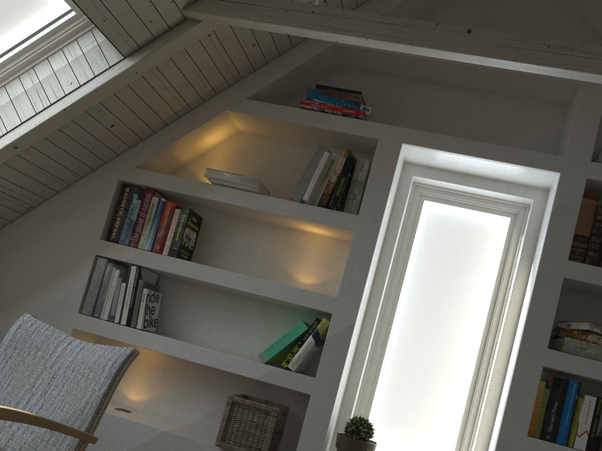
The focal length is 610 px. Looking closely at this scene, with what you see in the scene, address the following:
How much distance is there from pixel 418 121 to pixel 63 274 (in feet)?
5.36

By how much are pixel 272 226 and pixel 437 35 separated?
1.08m

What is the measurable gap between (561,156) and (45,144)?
1930 millimetres

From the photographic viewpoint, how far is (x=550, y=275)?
221 cm

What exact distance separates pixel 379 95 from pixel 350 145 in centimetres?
29

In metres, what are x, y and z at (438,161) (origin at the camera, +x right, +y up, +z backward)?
(0.56, 0.26, -2.53)

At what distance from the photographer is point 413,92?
2711 mm

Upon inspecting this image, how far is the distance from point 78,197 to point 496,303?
1820mm

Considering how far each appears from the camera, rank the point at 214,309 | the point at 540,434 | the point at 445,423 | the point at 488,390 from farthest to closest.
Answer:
the point at 214,309 > the point at 445,423 > the point at 488,390 > the point at 540,434

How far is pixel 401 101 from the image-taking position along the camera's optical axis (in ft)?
8.89

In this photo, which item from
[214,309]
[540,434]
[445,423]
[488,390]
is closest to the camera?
[540,434]

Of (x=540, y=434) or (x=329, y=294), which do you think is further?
(x=329, y=294)

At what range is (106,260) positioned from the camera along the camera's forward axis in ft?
8.47

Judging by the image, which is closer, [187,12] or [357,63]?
[187,12]

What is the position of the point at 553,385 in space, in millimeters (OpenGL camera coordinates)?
(912, -574, -2137)

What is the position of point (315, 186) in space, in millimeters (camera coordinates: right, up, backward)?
(57, 151, -2472)

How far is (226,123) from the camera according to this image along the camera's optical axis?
2.72 m

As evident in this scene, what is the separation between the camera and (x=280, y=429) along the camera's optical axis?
2389 mm

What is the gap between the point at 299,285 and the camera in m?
2.59

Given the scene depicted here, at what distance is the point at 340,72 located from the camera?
9.19 ft

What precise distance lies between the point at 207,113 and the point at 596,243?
1.62 meters

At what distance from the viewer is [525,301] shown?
231 cm

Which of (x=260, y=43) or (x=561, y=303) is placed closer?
(x=561, y=303)
